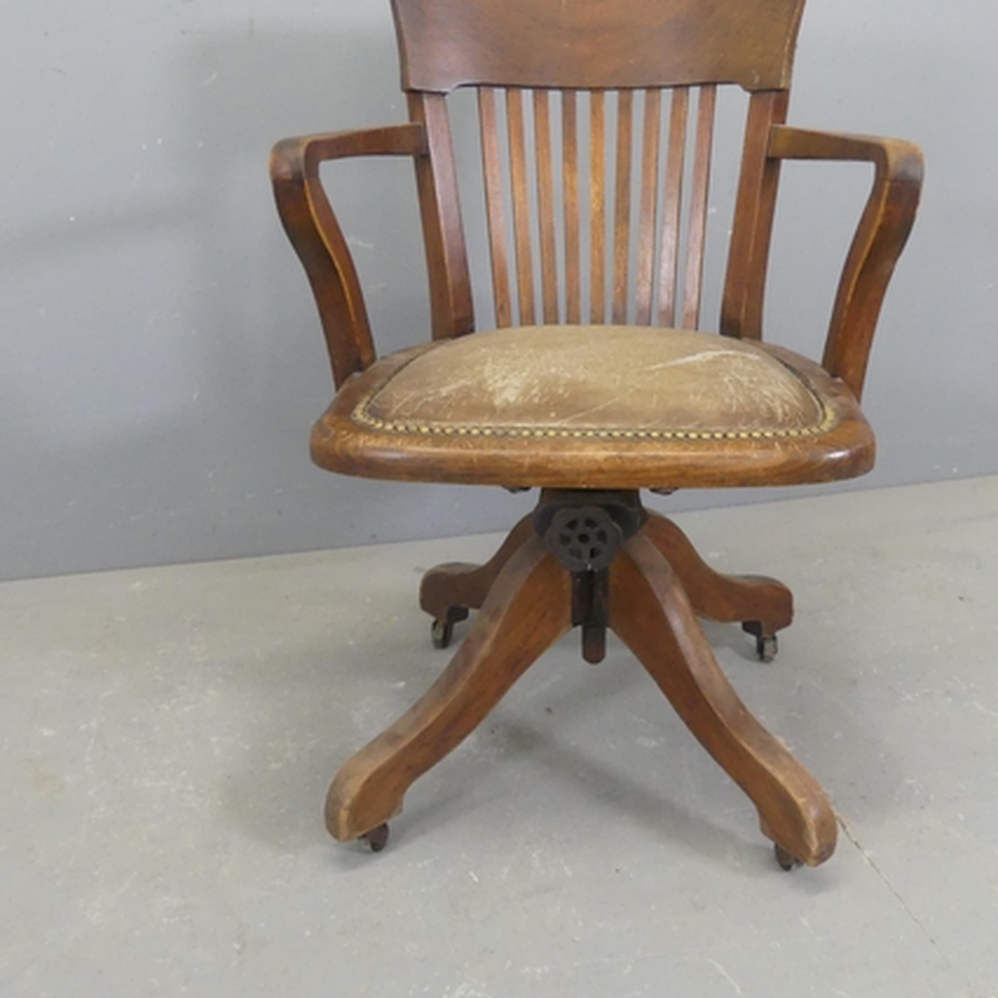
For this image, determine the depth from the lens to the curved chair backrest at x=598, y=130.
Estimated at 175.7 centimeters.

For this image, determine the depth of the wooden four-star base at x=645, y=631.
Estimated at 154.4 centimeters.

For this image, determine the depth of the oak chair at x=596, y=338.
Estimated at 154.0 centimeters.

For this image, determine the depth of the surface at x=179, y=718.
Estimated at 171.0 centimeters.

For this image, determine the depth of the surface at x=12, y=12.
Estimated at 185.0 centimeters.

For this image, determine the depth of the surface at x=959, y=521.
Estimated at 217.2 centimeters.

